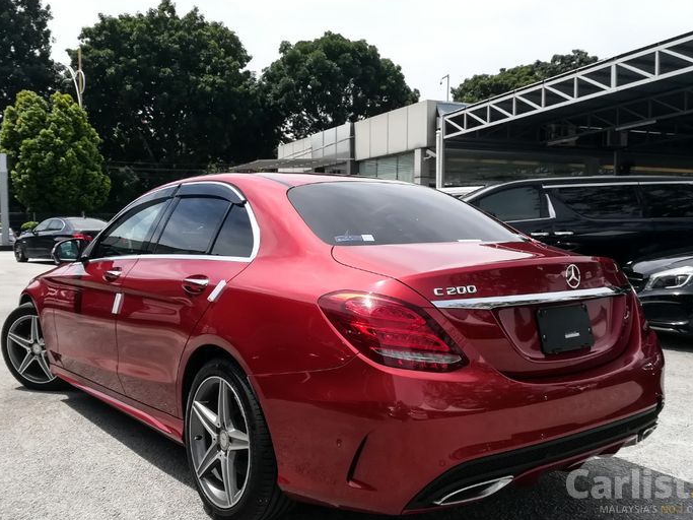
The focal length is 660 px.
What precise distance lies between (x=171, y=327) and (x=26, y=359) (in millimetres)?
2565

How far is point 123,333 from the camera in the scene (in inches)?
140

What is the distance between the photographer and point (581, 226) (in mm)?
8317

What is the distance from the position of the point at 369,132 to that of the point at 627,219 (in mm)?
18472

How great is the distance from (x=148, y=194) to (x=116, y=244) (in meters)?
0.37

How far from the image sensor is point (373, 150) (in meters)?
25.9

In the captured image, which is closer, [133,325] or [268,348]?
[268,348]

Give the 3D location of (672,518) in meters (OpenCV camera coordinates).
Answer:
(1.43, 1.13, 2.95)

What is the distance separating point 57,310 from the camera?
4.39 m

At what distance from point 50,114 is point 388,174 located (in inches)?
762

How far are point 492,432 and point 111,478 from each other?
6.83ft

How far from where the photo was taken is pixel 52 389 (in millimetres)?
5060

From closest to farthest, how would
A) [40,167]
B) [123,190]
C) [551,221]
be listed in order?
[551,221]
[40,167]
[123,190]

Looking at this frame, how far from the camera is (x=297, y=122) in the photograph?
48.0 m

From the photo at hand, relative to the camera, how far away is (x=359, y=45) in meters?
48.6

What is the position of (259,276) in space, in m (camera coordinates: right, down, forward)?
(-0.36, 0.07, 2.71)

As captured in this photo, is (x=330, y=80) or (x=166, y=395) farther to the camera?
(x=330, y=80)

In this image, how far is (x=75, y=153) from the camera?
33.5 metres

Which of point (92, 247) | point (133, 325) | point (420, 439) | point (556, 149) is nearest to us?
point (420, 439)

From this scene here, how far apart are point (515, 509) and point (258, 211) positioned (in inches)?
69.9

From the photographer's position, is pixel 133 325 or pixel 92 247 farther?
pixel 92 247

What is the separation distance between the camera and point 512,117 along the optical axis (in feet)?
63.8

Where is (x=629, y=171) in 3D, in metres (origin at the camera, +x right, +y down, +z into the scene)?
(11.24, -3.53, 26.56)
